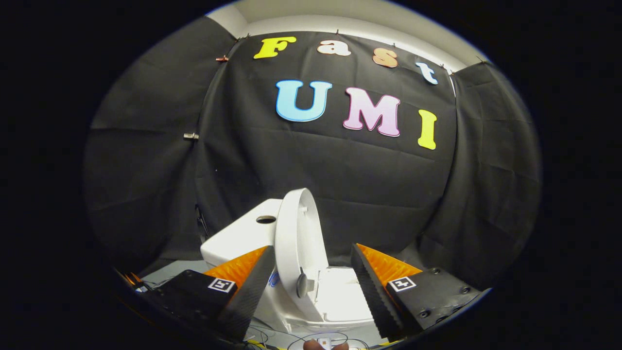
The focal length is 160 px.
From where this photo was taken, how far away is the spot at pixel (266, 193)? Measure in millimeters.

892

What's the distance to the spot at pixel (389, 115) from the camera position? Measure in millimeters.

819

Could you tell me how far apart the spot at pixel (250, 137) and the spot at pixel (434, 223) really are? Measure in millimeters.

1474

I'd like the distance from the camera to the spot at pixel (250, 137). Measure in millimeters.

817

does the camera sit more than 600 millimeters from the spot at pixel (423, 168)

yes

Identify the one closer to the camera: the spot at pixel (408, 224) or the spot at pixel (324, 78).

spot at pixel (324, 78)

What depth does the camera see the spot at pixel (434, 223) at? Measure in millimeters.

954

